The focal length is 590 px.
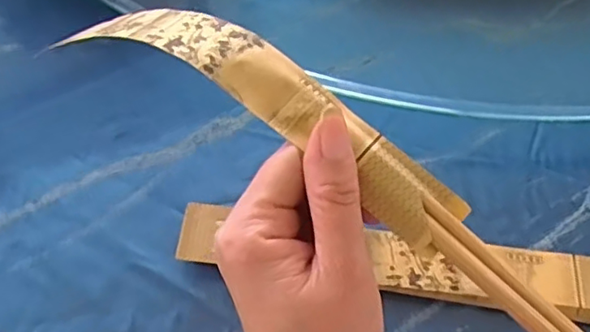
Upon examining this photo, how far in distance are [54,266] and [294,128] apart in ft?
0.605

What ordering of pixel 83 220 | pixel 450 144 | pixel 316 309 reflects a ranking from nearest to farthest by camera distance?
pixel 316 309
pixel 83 220
pixel 450 144

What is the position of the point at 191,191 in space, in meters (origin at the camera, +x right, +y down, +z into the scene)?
(-0.064, 0.015, 0.361)

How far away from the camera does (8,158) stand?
0.364 meters

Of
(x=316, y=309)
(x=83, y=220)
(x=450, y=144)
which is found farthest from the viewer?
(x=450, y=144)

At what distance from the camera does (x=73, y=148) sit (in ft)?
1.216

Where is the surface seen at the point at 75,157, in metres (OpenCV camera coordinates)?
(-0.137, -0.006, 0.368)

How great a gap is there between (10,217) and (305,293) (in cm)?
22.0

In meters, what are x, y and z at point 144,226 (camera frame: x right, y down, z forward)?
(-0.089, 0.036, 0.348)

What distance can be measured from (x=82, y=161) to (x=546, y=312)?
276 mm

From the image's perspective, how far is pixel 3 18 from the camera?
415 mm

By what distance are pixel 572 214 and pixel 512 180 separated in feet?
0.133

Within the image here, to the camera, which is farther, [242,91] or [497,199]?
[497,199]

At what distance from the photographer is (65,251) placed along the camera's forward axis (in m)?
0.337

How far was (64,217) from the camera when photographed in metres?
0.348

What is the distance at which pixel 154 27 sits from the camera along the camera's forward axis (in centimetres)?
25.4

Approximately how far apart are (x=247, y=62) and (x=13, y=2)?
274 mm

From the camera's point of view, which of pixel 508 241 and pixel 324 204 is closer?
pixel 324 204

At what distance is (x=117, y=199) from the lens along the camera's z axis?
0.354 m

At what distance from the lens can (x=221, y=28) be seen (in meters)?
0.248

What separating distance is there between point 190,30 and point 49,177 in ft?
0.548

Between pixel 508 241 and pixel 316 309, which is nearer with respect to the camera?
pixel 316 309

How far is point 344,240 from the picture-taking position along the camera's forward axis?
214 millimetres
